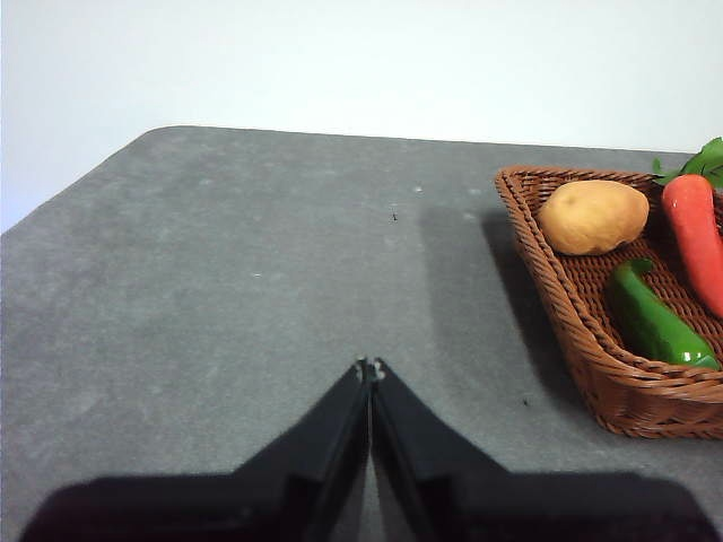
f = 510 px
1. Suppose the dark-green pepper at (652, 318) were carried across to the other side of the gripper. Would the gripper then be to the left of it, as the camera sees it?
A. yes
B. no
B
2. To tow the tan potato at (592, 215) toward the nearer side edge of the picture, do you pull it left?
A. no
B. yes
A
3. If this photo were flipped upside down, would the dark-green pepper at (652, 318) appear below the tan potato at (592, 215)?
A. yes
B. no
B
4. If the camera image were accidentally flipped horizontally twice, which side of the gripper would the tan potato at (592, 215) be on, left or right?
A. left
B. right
B
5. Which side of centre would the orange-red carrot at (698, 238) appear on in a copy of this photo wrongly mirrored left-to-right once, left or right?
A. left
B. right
A
